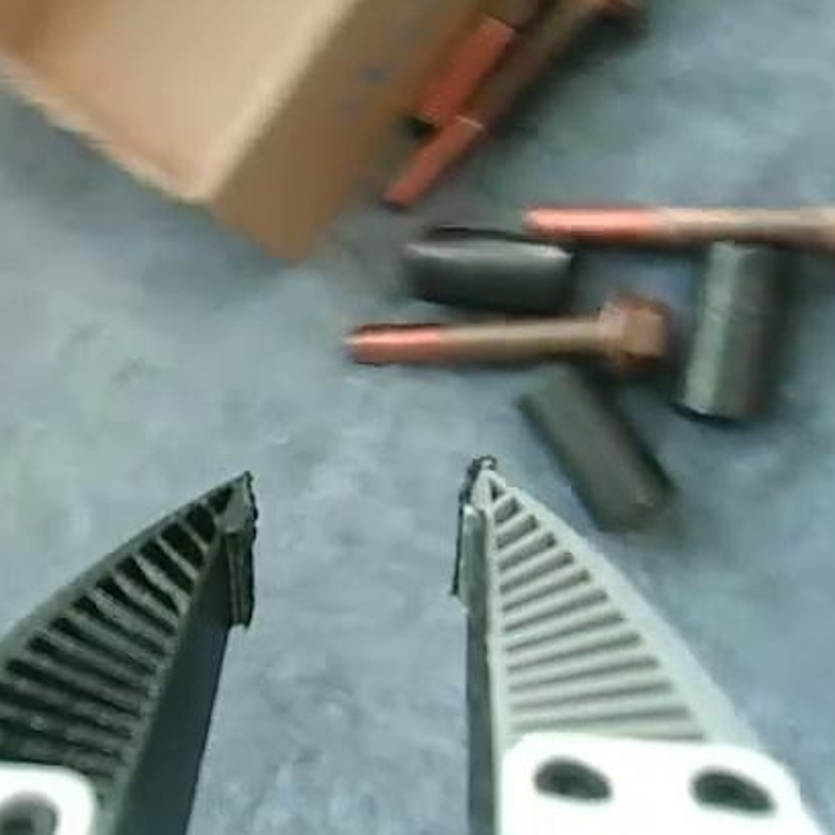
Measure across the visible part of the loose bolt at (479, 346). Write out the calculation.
Actual size ≈ 7.3 cm
Endpoints: (354, 360), (667, 325)
Size in the image = √((667 − 354)² + (360 − 325)²) = 315 px
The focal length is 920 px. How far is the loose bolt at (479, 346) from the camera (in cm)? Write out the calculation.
Depth = focal length × actual size ÷ size in the image = 920 × 7.3 ÷ 315 = 21.3 cm
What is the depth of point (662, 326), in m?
0.19
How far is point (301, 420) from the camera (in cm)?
23.5
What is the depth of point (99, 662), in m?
0.09
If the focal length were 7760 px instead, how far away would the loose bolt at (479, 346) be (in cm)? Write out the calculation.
Depth = focal length × actual size ÷ size in the image = 7760 × 7.3 ÷ 315 = 179.8 cm
